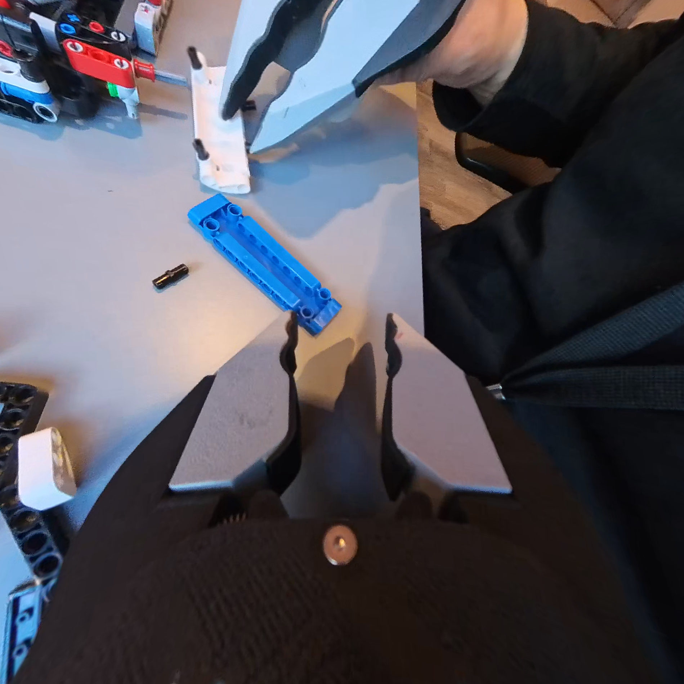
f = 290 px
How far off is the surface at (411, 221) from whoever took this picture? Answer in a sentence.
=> The depth of the surface at (411, 221) is 221 mm.
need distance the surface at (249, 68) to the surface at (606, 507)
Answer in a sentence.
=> The surface at (249, 68) and the surface at (606, 507) sit about 270 mm from each other.
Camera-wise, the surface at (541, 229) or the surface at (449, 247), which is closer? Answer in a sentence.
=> Comparing how far the surface at (541, 229) and the surface at (449, 247) are from the camera, the nearer is the surface at (541, 229).
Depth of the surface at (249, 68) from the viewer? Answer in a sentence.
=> The camera sees the surface at (249, 68) at a depth of 148 mm.
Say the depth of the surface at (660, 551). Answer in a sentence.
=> The scene depth at the surface at (660, 551) is 113 mm.
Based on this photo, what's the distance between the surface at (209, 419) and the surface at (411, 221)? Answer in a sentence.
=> Going straight from the surface at (209, 419) to the surface at (411, 221) covers 203 mm.
